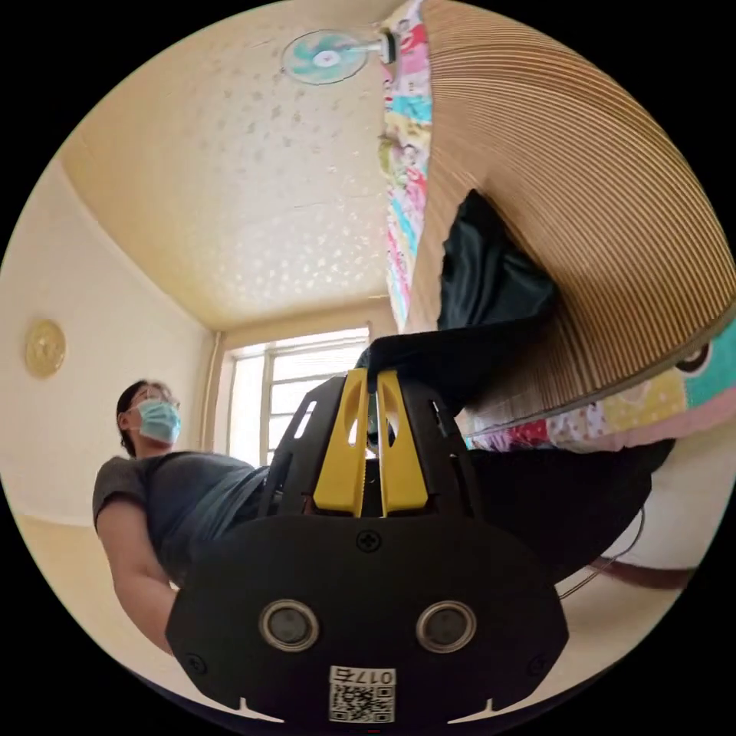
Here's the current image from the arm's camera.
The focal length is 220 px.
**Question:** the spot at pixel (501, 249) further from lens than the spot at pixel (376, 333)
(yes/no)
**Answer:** no

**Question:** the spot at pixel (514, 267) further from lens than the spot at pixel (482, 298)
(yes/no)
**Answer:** no

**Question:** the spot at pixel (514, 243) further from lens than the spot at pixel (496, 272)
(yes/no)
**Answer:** no

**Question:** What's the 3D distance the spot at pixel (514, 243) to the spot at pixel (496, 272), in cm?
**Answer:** roughly 5.6 centimetres

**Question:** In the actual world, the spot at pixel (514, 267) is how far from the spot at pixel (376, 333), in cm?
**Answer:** roughly 244.0 centimetres

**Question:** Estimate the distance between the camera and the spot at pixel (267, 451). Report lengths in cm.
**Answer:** roughly 253.6 centimetres

